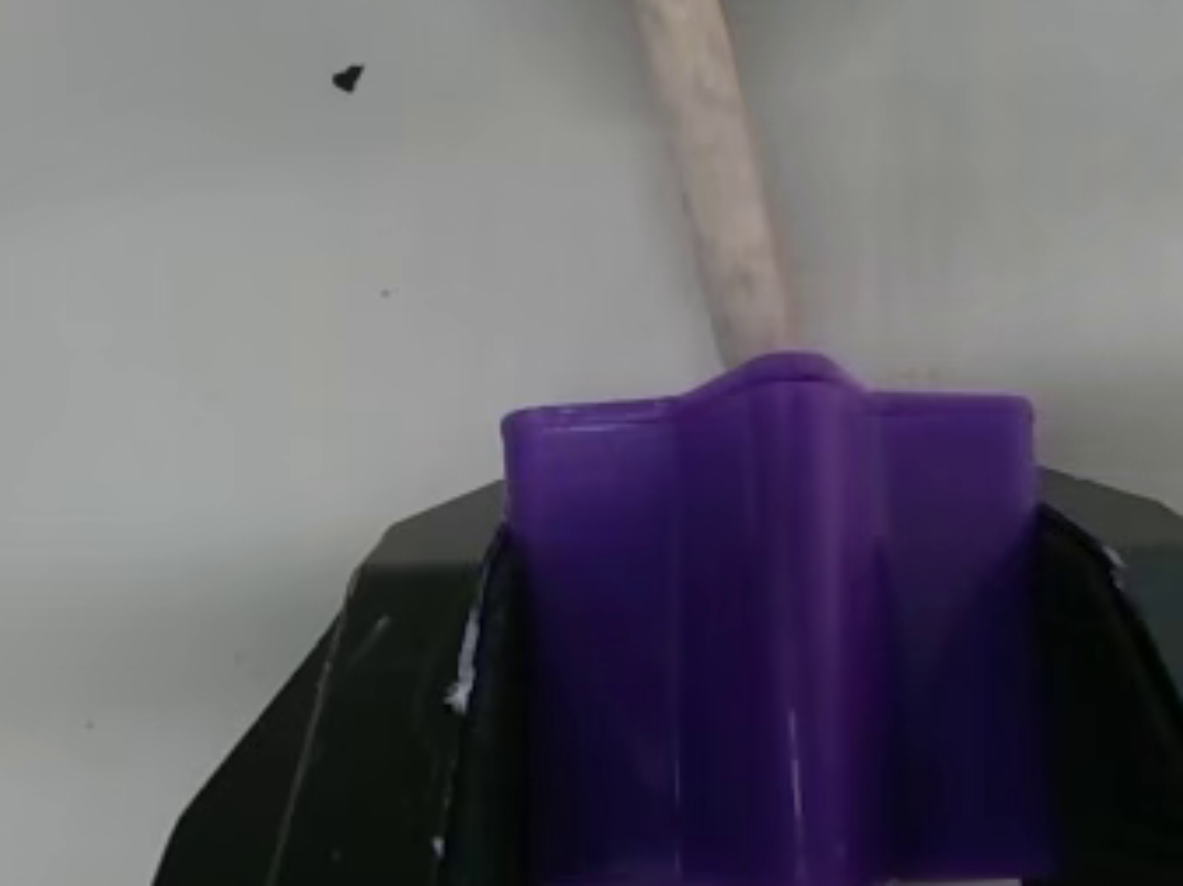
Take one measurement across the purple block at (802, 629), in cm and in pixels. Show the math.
Physical size ≈ 2.9 cm
Edge pixels: (535, 643), (1028, 619)
Apparent size = √((1028 − 535)² + (643 − 619)²) = 494 px
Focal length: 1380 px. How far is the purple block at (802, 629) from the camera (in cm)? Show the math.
Depth = focal length × physical size ÷ apparent size = 1380 × 2.9 ÷ 494 = 8.1 cm
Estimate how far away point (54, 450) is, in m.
0.105
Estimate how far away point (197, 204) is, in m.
0.109
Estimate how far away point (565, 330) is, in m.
0.104
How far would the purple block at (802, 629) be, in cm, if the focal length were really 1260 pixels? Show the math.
Depth = focal length × physical size ÷ apparent size = 1260 × 2.9 ÷ 494 = 7.4 cm
